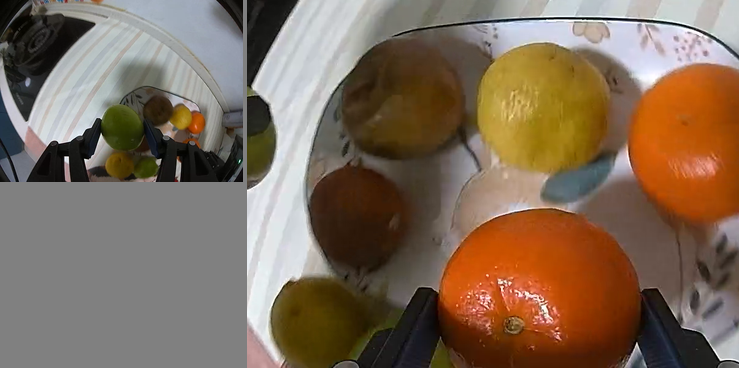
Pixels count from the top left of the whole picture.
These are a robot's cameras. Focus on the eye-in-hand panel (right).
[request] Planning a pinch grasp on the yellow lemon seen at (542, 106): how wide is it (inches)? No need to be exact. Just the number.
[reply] 2
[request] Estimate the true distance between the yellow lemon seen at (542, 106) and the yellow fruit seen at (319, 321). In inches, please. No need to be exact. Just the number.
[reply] 6
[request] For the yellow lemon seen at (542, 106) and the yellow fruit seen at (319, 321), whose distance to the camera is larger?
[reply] yellow fruit
